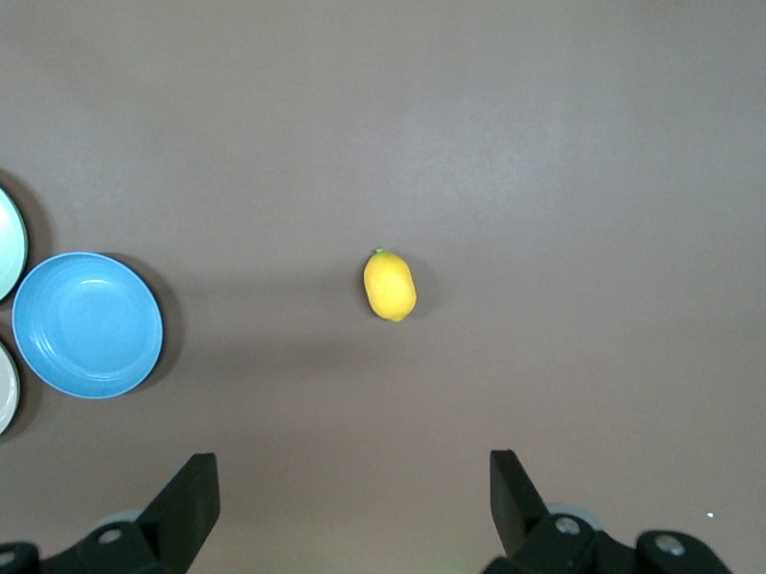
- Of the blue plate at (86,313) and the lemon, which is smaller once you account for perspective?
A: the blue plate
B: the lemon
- B
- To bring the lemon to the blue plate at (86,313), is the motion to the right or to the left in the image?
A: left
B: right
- A
